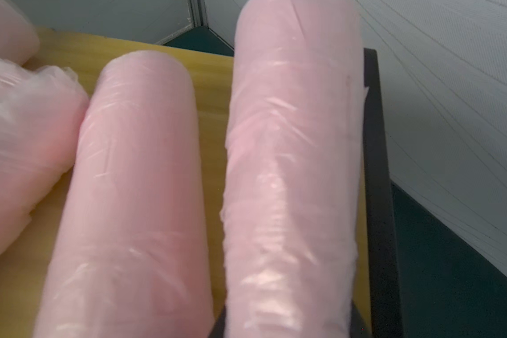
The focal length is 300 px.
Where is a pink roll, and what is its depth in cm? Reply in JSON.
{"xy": [124, 321], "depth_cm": 8.9}
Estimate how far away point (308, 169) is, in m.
0.082
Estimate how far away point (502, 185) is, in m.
0.444
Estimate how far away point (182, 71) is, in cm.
15.1
